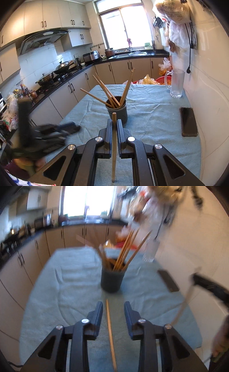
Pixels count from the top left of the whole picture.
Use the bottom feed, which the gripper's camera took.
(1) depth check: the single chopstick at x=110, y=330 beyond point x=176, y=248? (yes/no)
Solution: no
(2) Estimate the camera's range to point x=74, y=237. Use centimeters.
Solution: 124 cm
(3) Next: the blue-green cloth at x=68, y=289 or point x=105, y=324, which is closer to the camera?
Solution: point x=105, y=324
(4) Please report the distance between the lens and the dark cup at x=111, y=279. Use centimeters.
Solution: 26 cm
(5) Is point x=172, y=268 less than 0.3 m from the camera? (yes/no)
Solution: no
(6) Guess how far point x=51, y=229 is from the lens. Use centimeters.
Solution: 99 cm
